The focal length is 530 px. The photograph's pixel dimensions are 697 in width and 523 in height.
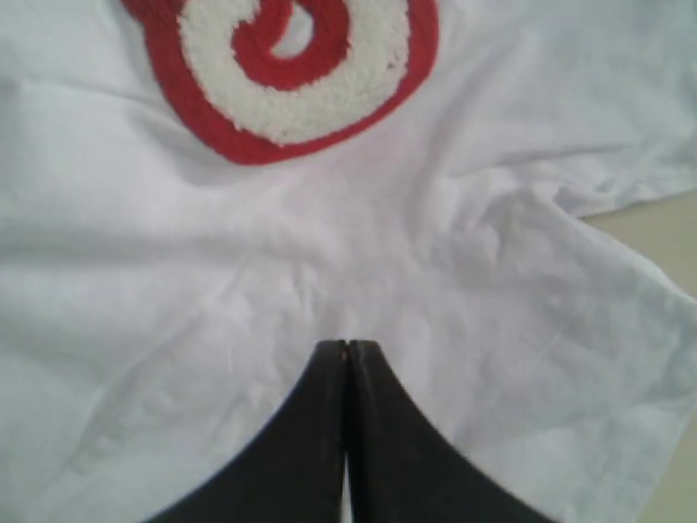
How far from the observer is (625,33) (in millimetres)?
203

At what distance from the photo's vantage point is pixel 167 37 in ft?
0.614

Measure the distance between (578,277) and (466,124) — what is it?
73 mm

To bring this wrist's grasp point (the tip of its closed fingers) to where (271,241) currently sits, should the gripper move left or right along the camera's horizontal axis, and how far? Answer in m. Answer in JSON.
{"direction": "left", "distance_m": 0.029}

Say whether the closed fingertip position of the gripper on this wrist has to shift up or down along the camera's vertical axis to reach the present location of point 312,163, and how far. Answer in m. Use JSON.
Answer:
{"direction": "up", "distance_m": 0.059}

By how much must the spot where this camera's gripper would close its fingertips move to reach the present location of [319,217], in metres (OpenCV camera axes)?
(-0.012, -0.039, 0.077)

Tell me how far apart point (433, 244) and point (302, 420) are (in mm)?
128

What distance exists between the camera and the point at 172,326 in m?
0.194

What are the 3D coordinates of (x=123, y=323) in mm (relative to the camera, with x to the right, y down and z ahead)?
(-79, 30, 192)

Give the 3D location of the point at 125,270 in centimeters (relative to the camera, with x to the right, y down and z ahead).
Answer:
(-7.8, 1.2, 19.2)

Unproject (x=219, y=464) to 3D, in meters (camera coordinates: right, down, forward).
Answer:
(-0.047, 0.084, 0.200)

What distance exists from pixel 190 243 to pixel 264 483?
0.138 metres

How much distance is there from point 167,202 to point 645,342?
0.190 meters

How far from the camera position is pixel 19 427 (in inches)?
7.60

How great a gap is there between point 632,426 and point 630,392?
0.050ft

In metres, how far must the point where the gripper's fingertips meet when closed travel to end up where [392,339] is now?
0.085

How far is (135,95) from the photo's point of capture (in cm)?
18.8

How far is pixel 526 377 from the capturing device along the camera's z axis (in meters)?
0.209

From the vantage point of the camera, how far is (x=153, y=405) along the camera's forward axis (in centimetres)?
19.7

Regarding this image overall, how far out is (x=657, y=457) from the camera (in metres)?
0.218

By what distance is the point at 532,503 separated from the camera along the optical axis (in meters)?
0.216

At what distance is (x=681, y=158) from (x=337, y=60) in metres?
0.135
